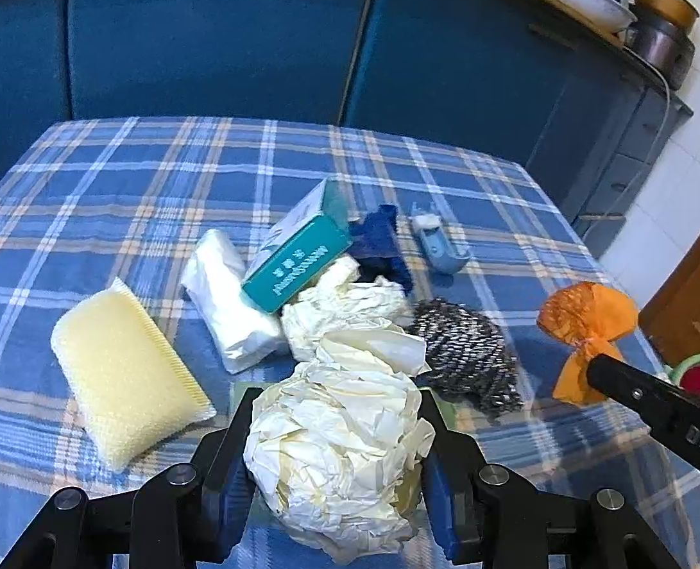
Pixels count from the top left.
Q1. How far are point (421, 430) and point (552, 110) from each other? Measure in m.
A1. Somewhere around 0.839 metres.

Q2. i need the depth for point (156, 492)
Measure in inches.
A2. It's roughly 2.6 inches from the lens.

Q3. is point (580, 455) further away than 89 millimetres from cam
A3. yes

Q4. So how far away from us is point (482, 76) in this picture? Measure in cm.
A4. 58.1 centimetres from the camera.

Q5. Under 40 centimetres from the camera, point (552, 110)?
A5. no

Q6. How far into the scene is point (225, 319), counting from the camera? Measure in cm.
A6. That's 17.8 centimetres.

